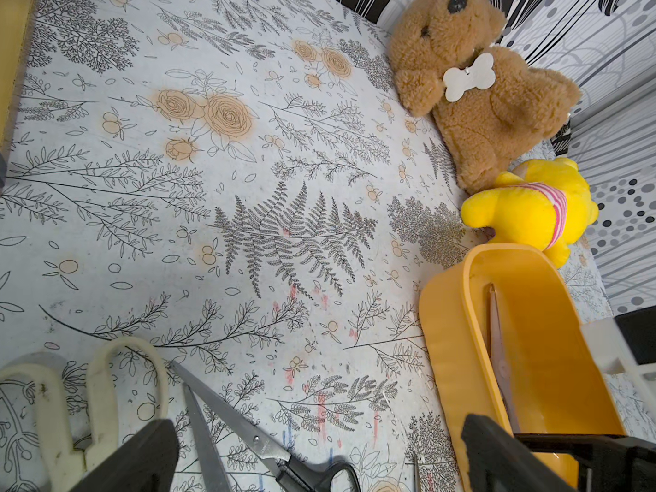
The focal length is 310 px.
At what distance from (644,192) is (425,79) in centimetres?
48.7

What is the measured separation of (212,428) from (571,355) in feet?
1.101

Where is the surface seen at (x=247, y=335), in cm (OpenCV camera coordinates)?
(-5.6, 5.8, 21.0)

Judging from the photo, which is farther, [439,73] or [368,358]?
[439,73]

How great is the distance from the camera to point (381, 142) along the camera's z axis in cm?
36.2

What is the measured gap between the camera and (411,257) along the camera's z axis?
0.320 meters

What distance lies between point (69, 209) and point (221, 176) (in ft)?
0.324

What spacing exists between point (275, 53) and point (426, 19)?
0.600ft

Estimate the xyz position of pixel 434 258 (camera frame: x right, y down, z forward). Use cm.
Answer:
(11.3, 1.3, 33.9)

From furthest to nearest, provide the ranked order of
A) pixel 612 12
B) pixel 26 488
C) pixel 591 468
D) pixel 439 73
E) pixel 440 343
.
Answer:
1. pixel 612 12
2. pixel 439 73
3. pixel 440 343
4. pixel 591 468
5. pixel 26 488

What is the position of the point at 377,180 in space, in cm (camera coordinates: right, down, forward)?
(5.2, -6.4, 33.5)

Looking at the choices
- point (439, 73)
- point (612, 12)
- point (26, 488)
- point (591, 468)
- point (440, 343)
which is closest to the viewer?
point (26, 488)

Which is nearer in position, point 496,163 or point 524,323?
point 524,323

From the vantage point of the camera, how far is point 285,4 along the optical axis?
359mm

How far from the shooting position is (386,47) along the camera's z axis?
0.442 m

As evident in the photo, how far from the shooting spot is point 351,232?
29.0 cm

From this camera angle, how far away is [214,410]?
18.2 centimetres

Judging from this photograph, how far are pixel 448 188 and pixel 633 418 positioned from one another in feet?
1.262

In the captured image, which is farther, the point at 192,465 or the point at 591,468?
the point at 591,468

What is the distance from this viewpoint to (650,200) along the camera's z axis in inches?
22.16

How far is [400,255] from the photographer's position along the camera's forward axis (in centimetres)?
31.3

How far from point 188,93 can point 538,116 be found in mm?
337

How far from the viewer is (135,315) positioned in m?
0.180
